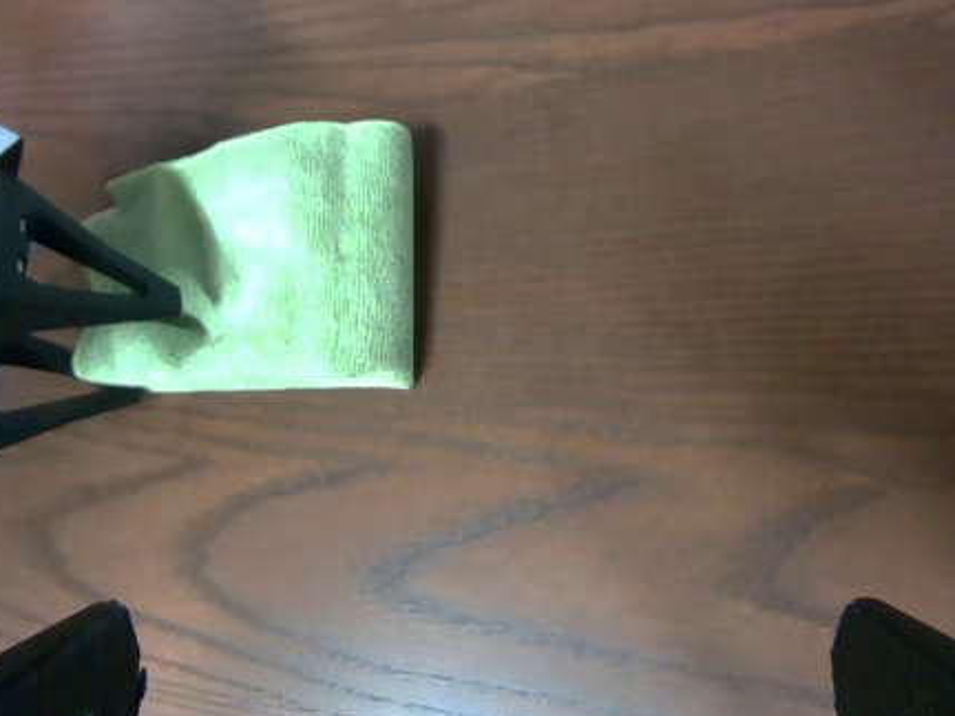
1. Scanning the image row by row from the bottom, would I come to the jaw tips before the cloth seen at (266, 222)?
Yes
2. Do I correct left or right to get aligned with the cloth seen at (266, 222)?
Left
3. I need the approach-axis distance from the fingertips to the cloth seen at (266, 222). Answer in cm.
Approx. 23.0 centimeters
